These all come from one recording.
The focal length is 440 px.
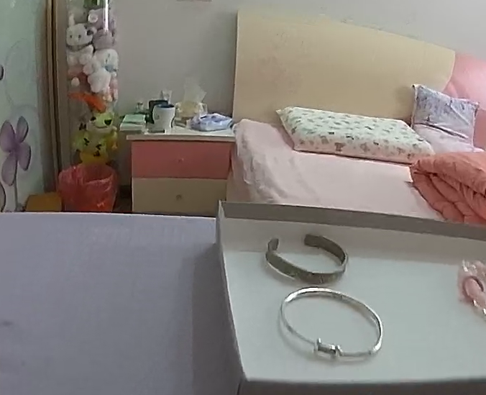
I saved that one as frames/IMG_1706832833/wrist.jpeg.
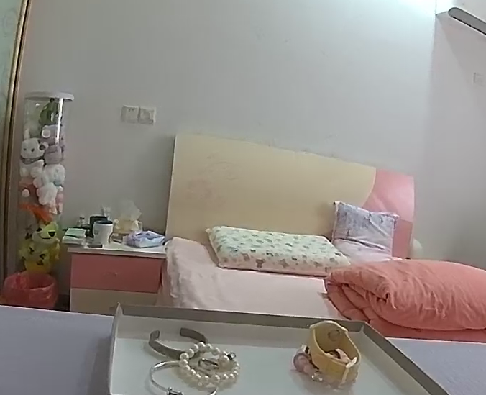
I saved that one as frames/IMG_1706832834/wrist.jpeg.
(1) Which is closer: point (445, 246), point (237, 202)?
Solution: point (237, 202)
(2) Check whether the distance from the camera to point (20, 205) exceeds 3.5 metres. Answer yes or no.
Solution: no
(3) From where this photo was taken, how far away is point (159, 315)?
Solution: 0.51 metres
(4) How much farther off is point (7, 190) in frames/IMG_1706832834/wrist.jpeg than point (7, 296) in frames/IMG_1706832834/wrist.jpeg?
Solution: 0.33 metres
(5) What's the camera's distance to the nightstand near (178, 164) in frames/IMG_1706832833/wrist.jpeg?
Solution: 1.95 metres
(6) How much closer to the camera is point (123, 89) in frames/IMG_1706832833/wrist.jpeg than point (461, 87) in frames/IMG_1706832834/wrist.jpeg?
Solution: 0.65 metres
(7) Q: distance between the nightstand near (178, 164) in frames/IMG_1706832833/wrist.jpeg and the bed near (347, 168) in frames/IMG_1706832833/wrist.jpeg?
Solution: 0.74 metres
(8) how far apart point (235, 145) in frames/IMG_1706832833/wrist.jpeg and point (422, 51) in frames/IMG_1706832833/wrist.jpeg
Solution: 1.18 metres
